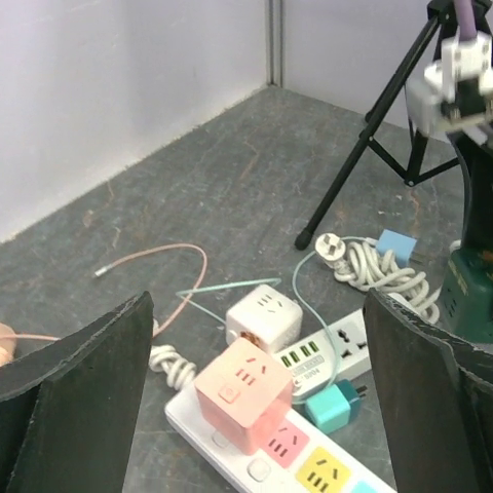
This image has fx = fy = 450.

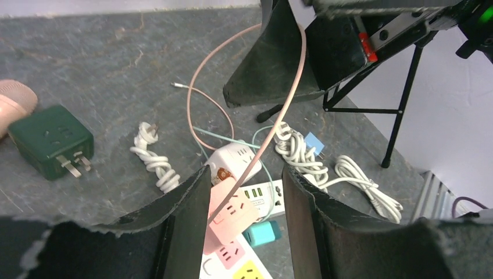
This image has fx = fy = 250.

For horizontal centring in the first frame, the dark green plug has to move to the left.
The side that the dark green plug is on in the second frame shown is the left.
